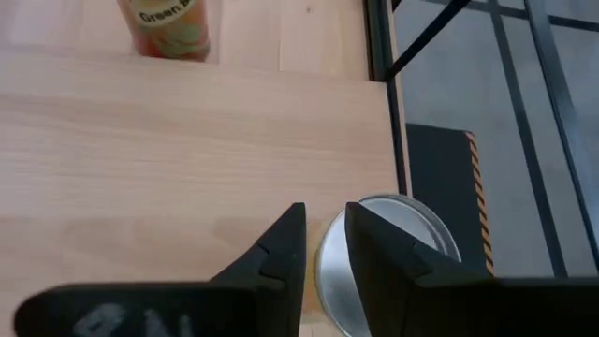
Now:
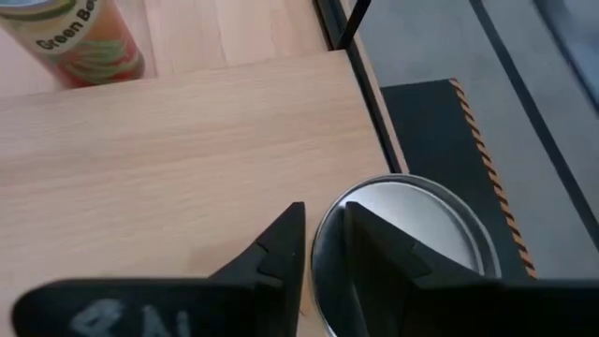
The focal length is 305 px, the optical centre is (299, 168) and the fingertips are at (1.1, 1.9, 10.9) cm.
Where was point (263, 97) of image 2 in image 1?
[306, 105]
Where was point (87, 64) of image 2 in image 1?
[169, 39]
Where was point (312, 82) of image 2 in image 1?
[350, 103]
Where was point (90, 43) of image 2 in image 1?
[179, 24]
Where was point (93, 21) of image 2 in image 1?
[189, 7]
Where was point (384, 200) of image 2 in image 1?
[383, 213]
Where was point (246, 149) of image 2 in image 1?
[282, 145]
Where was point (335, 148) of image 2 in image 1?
[355, 164]
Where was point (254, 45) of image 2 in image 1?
[306, 58]
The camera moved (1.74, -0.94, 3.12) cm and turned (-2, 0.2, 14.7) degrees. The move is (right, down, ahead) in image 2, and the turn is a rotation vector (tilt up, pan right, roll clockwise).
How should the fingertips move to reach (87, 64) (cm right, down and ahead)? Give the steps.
Match in image 1: (169, 39)
Lens distortion: small
Corrected for the turn = (169, 39) rotated by (2, -0.2, -14.7) degrees = (136, 64)
Disparity in x = 136 - 87 = 49 px
Pixels from centre = 136 - 299 = -163 px
Depth = (focal length · move right - pixels from centre · move ahead) / disparity = (305 · 1.74 - (-163) · 3.12) / 49 = (530.7 - (-508.56)) / 49 = 1039.26 / 49 = 21.2 cm
Right of the camera ≈ -14.9 cm
Down from the camera ≈ -7.3 cm
From the fingertips = (right, down, depth) - fingertips = (-14.9, -7.3, 21.2) - (1.1, 1.9, 10.9) = (-16.0, -9.2, 10.3) cm
Would the fingertips close on that exact spot? no
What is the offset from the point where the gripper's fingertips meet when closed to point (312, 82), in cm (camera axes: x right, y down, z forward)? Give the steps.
Match in image 1: (350, 103)
Lens distortion: small
Corrected for the turn = (350, 103) rotated by (2, -0.2, -14.7) degrees = (330, 81)
Disparity in x = 330 - 312 = 18 px
Pixels from centre = 330 - 299 = 31 px
Depth = (focal length · move right - pixels from centre · move ahead) / disparity = (305 · 1.74 - 31 · 3.12) / 18 = (530.7 - 96.72) / 18 = 433.98 / 18 = 24.1 cm
Right of the camera = (x - centre x) · depth / focal length = (312 - 299) · 24.1 / 305 = 1.0 cm
Down from the camera = (y - centre y) · depth / focal length = (82 - 168) · 24.1 / 305 = -6.8 cm
From the fingertips = (right, down, depth) - fingertips = (1.0, -6.8, 24.1) - (1.1, 1.9, 10.9) = (-0.1, -8.7, 13.2) cm
Would the fingertips close on that exact spot? no
